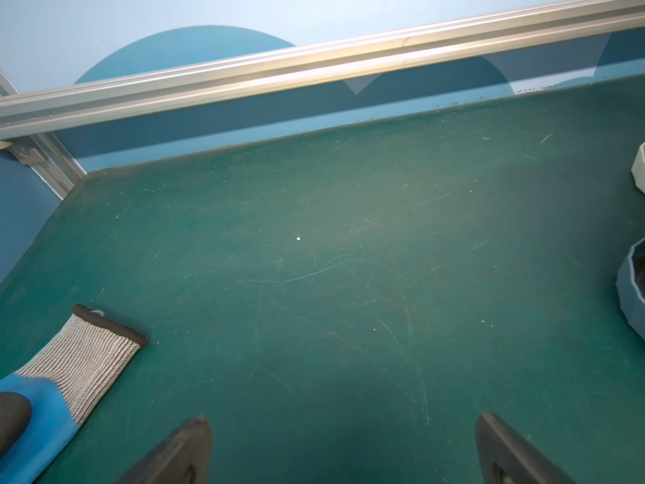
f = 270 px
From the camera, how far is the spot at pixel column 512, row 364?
Approximately 0.153 m.
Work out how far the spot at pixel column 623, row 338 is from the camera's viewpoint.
0.150 m from the camera.
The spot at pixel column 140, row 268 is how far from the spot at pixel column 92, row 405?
Roughly 0.112 m in a straight line.
